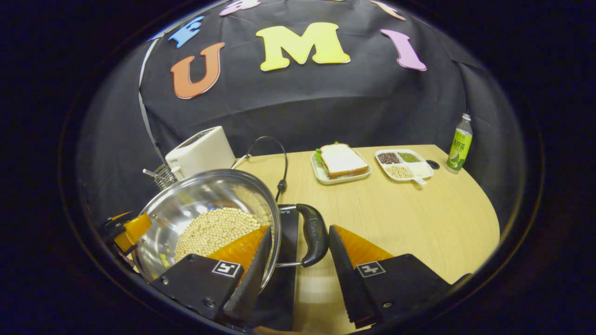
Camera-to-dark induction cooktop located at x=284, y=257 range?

16.9 cm

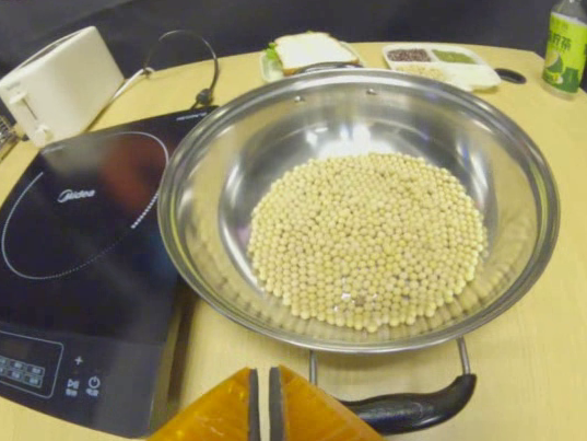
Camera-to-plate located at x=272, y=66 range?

49.2 cm

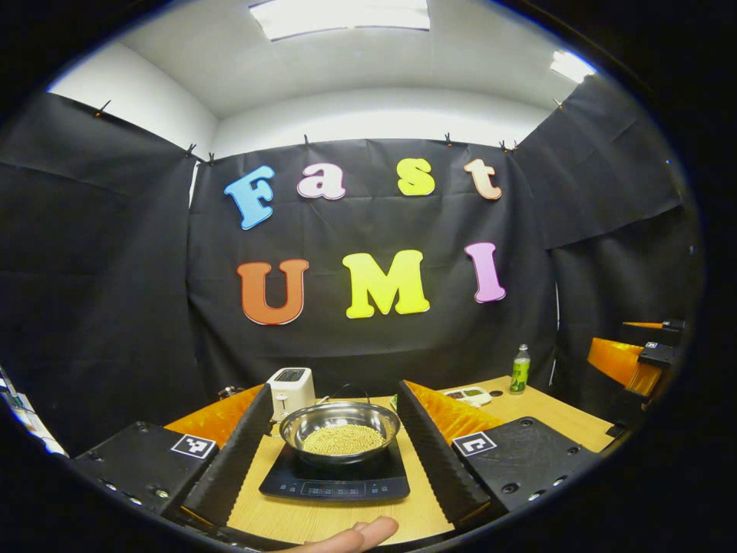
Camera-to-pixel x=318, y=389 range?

87.3 cm

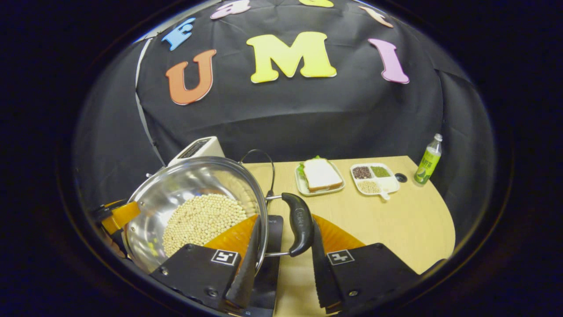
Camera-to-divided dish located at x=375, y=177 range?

40.4 cm

